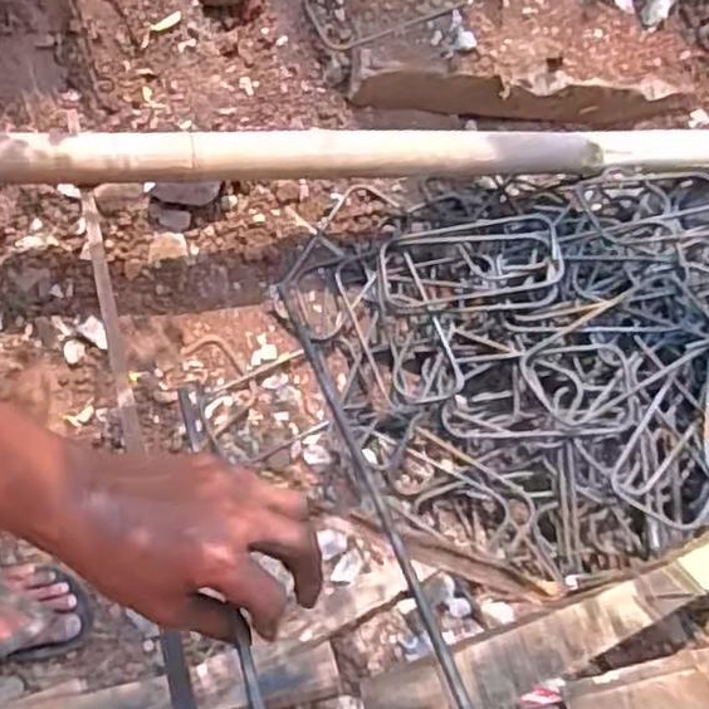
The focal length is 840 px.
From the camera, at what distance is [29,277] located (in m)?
1.222

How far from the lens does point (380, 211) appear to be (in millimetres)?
1383

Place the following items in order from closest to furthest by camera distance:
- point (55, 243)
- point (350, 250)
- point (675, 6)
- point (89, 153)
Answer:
point (89, 153) → point (55, 243) → point (350, 250) → point (675, 6)

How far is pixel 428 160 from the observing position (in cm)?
120.7

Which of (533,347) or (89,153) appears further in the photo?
(533,347)

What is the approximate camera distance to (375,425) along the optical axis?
1327mm

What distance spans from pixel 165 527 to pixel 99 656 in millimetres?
834

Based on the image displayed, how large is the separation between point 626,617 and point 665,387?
0.613m

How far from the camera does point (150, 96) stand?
1258 millimetres

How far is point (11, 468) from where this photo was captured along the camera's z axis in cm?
40.7

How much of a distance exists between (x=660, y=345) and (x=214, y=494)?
3.295 feet

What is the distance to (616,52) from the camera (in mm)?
1502

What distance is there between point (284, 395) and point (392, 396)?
167 mm

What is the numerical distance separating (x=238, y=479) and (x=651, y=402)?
0.958 m

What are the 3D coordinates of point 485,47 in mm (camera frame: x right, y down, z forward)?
(215, -503, 1353)

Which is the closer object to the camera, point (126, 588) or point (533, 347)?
point (126, 588)

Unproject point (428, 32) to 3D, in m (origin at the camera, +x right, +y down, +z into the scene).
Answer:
(0.119, -0.514, 1.307)

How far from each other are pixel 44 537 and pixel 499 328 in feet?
3.197

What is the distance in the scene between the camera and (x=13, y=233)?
3.920 ft

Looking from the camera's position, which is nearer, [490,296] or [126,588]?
[126,588]

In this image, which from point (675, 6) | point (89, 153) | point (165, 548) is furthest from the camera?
point (675, 6)

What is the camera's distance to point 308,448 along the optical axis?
4.296ft

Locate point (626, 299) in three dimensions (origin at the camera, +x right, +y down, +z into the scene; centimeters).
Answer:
(39.9, -8.7, 130.9)
